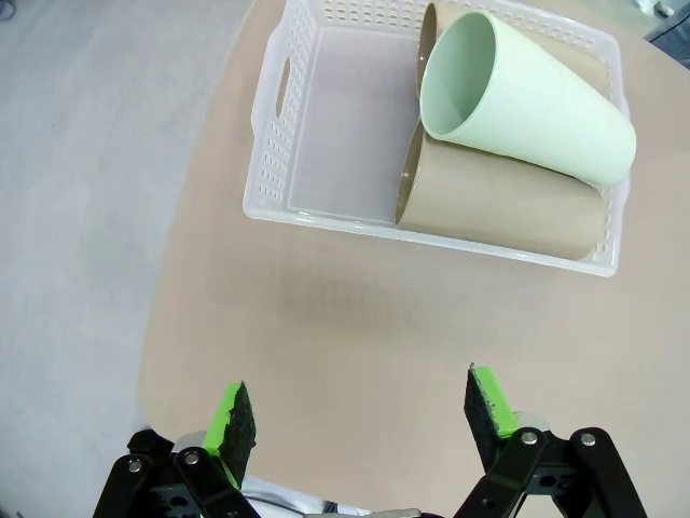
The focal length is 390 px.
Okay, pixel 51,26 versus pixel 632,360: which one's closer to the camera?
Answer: pixel 632,360
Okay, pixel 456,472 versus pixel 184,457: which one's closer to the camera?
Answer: pixel 184,457
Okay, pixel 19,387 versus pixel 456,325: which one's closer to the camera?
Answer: pixel 456,325
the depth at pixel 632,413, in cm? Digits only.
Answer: 32.2
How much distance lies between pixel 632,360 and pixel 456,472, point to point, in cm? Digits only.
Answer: 21.6
